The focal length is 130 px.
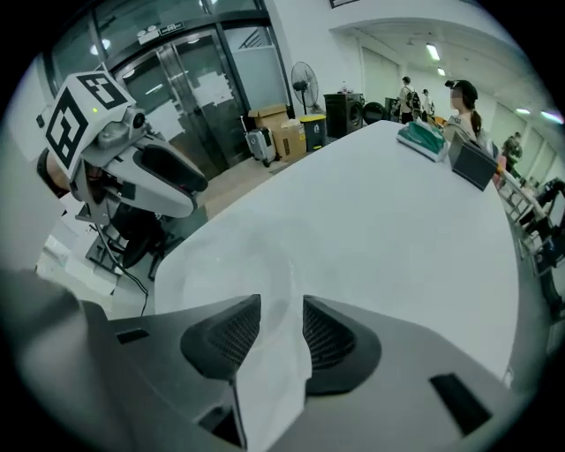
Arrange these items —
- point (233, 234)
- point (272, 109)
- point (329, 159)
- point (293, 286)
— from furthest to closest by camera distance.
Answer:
point (272, 109) > point (329, 159) > point (233, 234) > point (293, 286)

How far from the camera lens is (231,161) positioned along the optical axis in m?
2.064

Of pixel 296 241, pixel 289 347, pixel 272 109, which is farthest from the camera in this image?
pixel 272 109

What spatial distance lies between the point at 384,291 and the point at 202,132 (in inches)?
98.09

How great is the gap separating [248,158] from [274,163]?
695mm

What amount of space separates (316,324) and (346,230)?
0.132m

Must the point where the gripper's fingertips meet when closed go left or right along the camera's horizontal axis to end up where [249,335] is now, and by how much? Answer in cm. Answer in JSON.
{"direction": "left", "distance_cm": 2.1}

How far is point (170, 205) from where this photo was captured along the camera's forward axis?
10.1cm

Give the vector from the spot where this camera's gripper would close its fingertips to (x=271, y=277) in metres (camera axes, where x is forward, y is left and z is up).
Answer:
(0.053, 0.009, -0.005)

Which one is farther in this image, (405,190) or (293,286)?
(405,190)

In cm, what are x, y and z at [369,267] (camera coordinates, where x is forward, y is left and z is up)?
(13.9, -10.1, -4.4)

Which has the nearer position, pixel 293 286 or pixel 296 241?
pixel 293 286

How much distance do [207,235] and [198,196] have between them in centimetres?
206.2

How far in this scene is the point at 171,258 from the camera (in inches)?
8.40

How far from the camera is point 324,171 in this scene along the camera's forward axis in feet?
0.900

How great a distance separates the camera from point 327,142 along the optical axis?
1.895 m

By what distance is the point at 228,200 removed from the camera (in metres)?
1.560

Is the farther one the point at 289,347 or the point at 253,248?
the point at 253,248

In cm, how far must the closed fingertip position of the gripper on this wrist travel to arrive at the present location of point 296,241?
8.9

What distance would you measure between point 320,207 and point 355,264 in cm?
10.6

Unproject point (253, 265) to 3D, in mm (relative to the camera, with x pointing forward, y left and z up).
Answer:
(174, 41, -47)

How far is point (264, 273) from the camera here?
6.47 inches

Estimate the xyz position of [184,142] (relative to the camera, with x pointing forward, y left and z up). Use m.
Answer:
(1.484, 1.473, 1.309)

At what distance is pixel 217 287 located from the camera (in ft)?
0.536

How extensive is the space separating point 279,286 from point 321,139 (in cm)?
231.8

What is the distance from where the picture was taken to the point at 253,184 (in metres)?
1.648

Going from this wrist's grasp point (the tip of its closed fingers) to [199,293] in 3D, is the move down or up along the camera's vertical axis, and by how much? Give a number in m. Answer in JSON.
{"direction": "down", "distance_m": 0.038}
